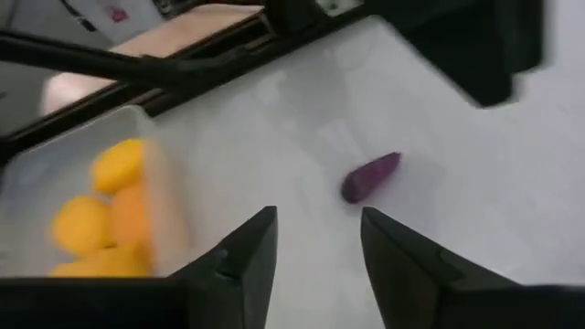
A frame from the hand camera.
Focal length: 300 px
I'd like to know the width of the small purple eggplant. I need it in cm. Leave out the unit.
2.0
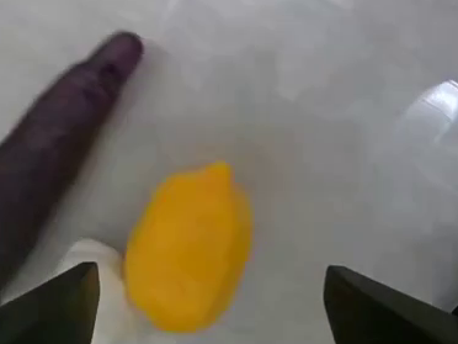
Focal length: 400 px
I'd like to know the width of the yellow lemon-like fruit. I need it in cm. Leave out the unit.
4.5
